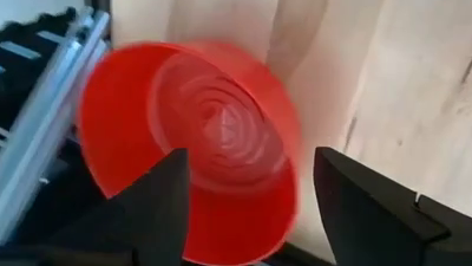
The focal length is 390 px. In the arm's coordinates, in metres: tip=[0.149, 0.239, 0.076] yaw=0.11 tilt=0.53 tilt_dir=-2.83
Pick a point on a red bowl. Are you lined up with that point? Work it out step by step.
Red bowl: pixel (204, 146)
Where the gripper would land: (339, 75)
Error right in the image ≈ -0.071 m
Error up in the image ≈ -0.058 m
Image right, in the arm's axes = (cos(yaw), sin(yaw)) = (cos(0.11), sin(0.11)) = (0.994, 0.110)
Image up, in the arm's axes = (-sin(yaw), cos(yaw)) = (-0.110, 0.994)
Move = error right × image right + error up × image up = -0.071 × (0.994, 0.110) + (-0.058) × (-0.110, 0.994) = (-0.064, -0.065) m
Goal = tip + move = (0.149, 0.239) + (-0.064, -0.065) = (0.085, 0.174) m
Distance to move = √((-0.064)² + (-0.065)²) = 0.091 m
Lined up (within 0.02 m)? 0.091 ≥ 0.02, so no
